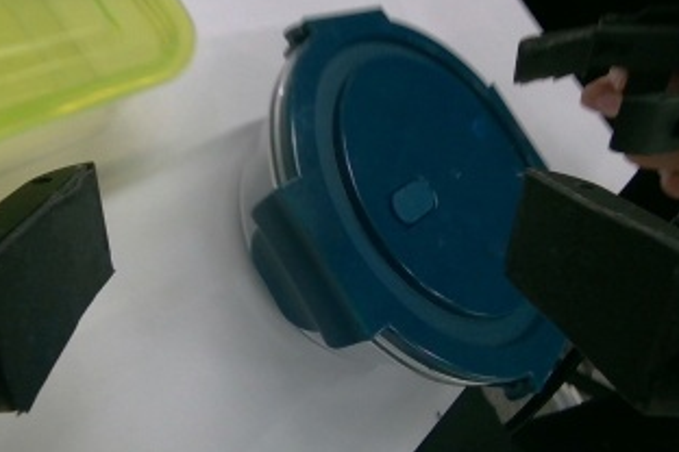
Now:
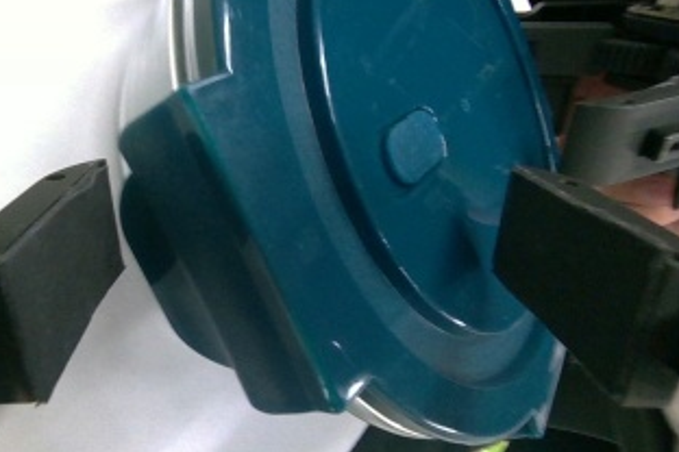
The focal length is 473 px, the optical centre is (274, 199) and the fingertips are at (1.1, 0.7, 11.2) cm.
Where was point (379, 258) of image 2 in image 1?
[393, 265]
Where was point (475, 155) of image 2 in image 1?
[462, 204]
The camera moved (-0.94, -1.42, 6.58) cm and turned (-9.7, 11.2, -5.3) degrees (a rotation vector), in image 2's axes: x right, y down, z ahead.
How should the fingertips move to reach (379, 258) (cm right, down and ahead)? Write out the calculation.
In image 1: (393, 265)
Lens distortion: small
With the camera's turn undone = (393, 265) rotated by (9.7, -11.2, 5.3) degrees = (295, 190)
Parallax in x = 295 - 379 = -84 px
Pixels from centre = 295 - 274 = 21 px
Depth = (focal length * move right - pixels from centre * move ahead) / parallax = (473 * (-0.94) - 21 * 6.58) / (-84) = (-444.62 - 138.18) / (-84) = -582.8 / (-84) = 6.9 cm
Right of the camera = (x - centre x) * depth / focal length = (379 - 274) * 6.9 / 473 = 1.5 cm
Down from the camera = (y - centre y) * depth / focal length = (258 - 199) * 6.9 / 473 = 0.9 cm
Offset = (right, down, depth) - fingertips = (1.5, 0.9, 6.9) - (1.1, 0.7, 11.2) = (0.4, 0.2, -4.3) cm
Is that point where the fingertips would close? maybe
